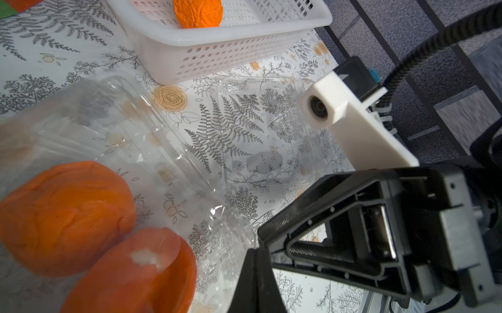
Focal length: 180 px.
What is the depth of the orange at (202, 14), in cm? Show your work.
Actual size ≈ 6.3 cm
Opposite edges: (175, 14), (222, 14)
Apparent size = 222 − 175 = 47 px
Depth = focal length × actual size / apparent size = 180 × 6.3 / 47 = 24.1 cm
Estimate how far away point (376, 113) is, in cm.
11.8
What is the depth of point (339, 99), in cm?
11.5
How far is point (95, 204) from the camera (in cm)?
11.5
